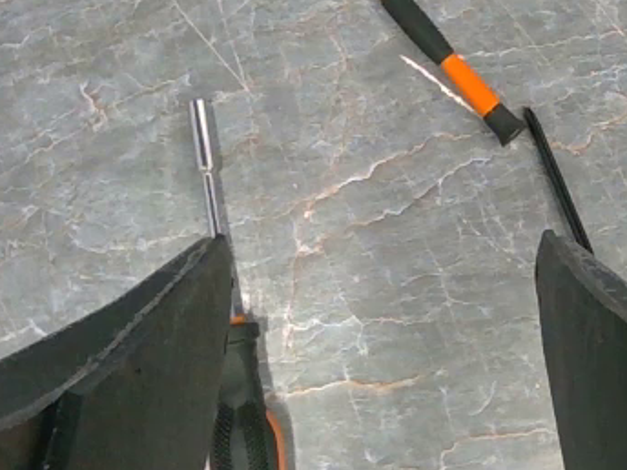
Please report the distance between the lens and the black-handled screwdriver at (243, 441).
A: 334 mm B: 668 mm
A
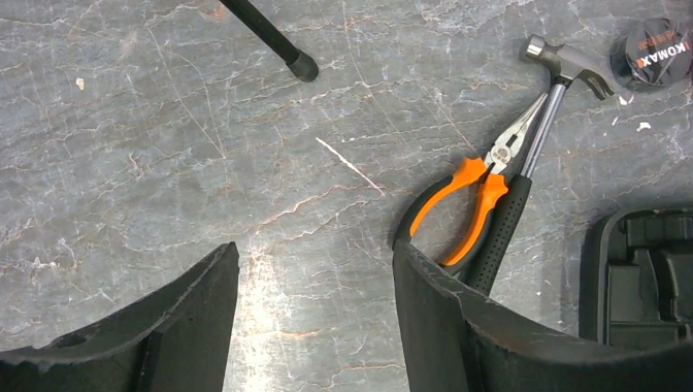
Please report the distance between the lens and the small round black disc at (656, 52).
A: 344 mm B: 195 mm
A
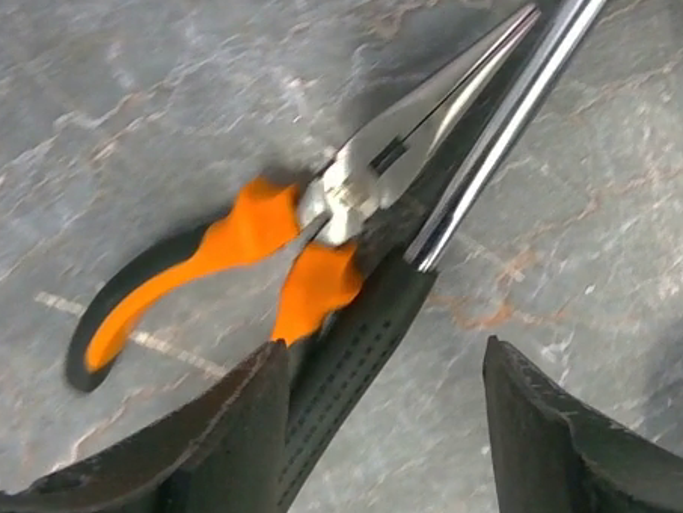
Please report the distance between the lens and the pliers at (349, 204).
A: 109 mm B: 242 mm C: 73 mm D: 162 mm
D
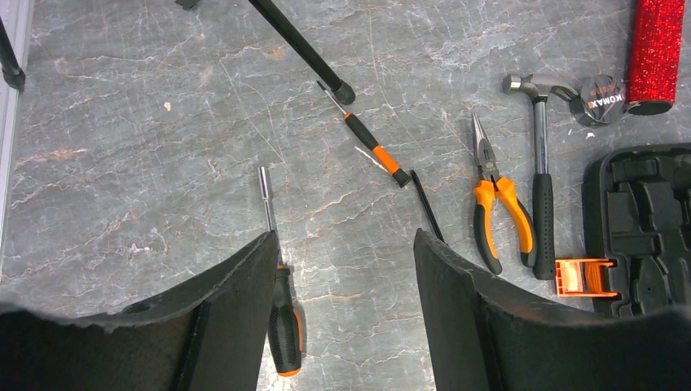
Please report the distance between the lens and the hammer at (541, 179).
A: 1125 mm B: 632 mm C: 2001 mm D: 356 mm
D
